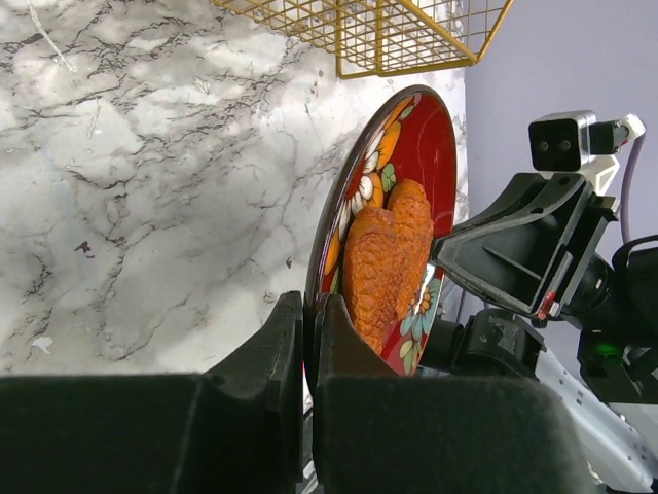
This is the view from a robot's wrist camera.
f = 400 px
- So which is further, the spot at 217,248 or the food located at 386,257?
- The spot at 217,248.
- What's the z-distance of the spot at 625,119 from the camera (m)?
- 0.290 m.
- Which of the two, the spot at 287,315 or the spot at 239,423, is further from the camera?
- The spot at 287,315.
- Find the depth of the spot at 388,92. Report lengths in m.
- 0.423 m.
- 1.2 m: is the spot at 581,24 farther than that from the camera? Reply YES or NO.
- NO.
